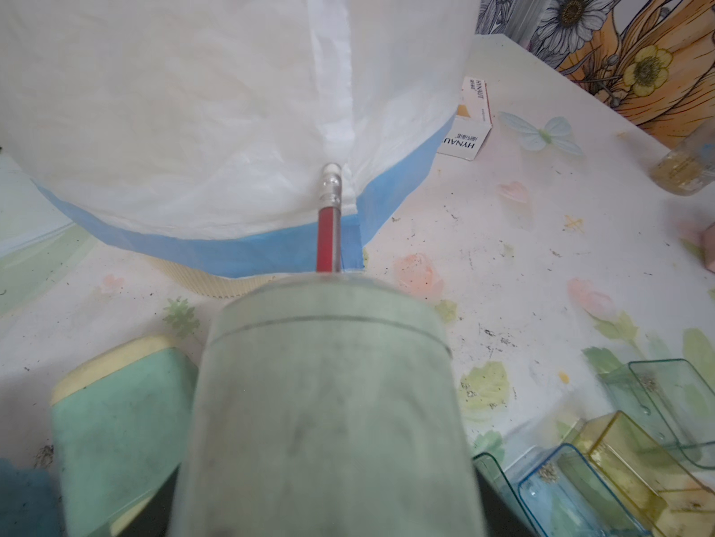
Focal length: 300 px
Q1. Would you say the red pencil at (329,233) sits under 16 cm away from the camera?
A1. yep

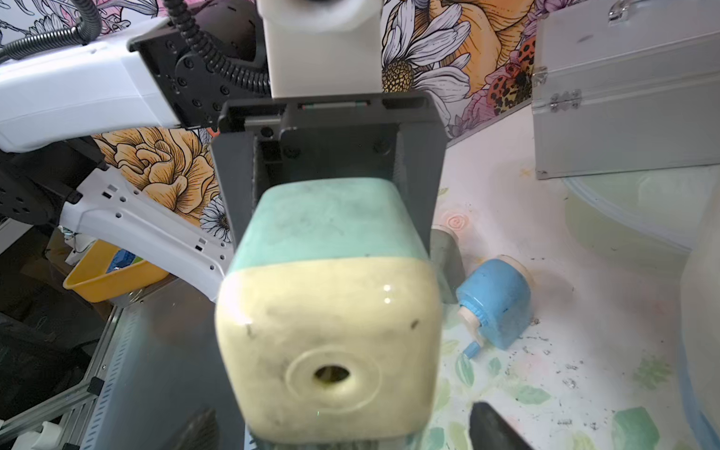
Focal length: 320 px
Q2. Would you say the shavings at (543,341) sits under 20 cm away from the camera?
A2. nope

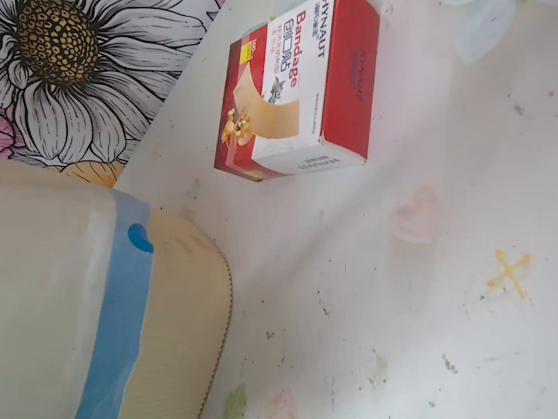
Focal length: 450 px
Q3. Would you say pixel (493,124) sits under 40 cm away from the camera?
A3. yep

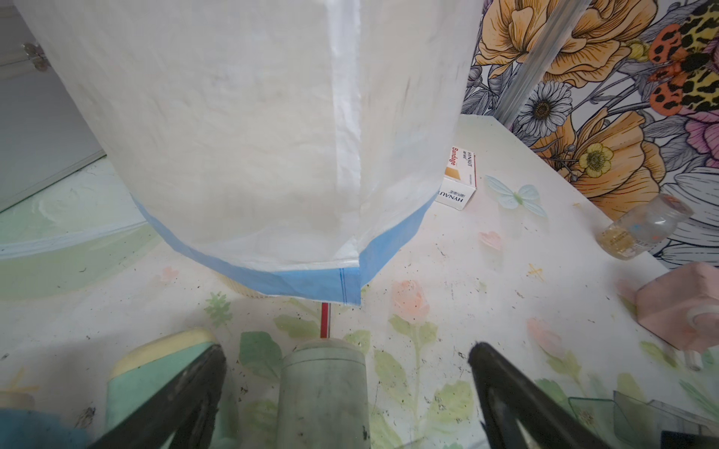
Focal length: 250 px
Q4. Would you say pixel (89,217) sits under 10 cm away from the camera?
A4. nope

